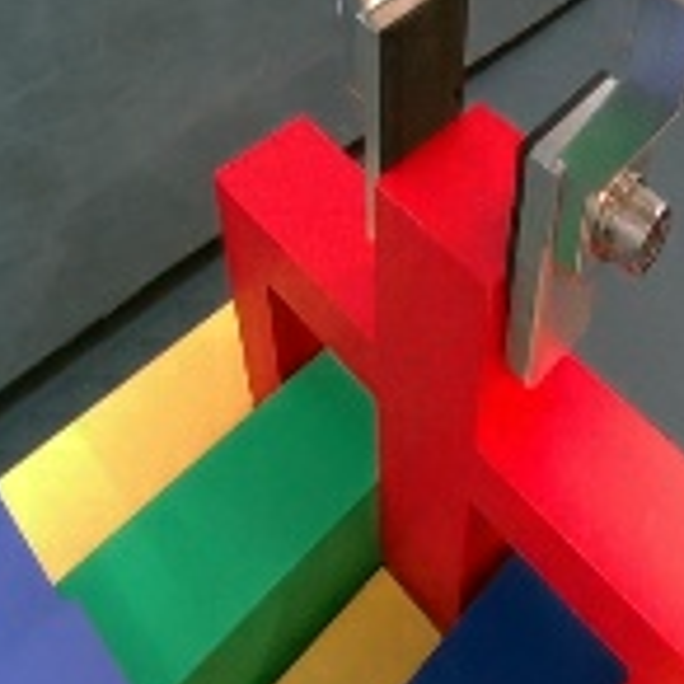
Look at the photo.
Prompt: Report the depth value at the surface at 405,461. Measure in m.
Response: Around 0.172 metres

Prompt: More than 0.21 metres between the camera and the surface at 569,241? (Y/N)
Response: N

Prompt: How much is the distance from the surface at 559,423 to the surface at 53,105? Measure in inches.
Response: Around 10.4 inches

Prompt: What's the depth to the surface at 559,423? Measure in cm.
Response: Around 14.8 centimetres

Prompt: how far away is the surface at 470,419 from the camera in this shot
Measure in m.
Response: Around 0.143 metres

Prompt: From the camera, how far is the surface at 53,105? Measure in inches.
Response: Around 13.1 inches

